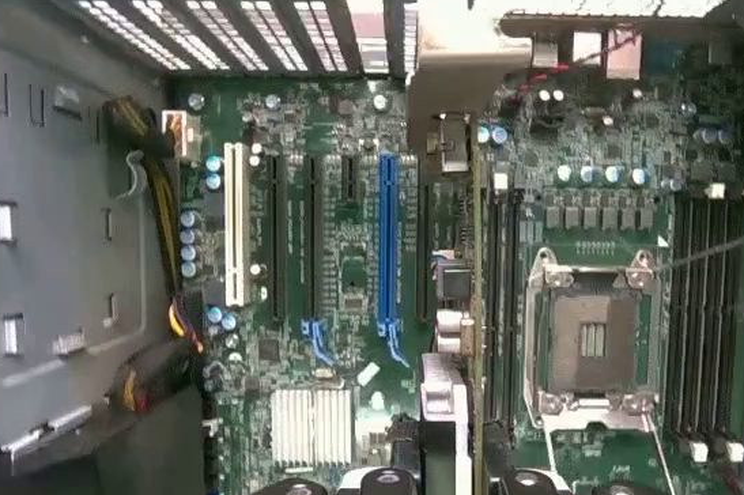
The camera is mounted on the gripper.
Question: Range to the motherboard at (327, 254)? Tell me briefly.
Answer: The distance between the lens and the motherboard at (327, 254) is 0.300 m.

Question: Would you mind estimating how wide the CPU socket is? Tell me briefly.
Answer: The width of the CPU socket is 0.078 m.

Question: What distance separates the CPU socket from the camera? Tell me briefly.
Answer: Along the camera's viewing axis, the CPU socket is 0.305 m out.

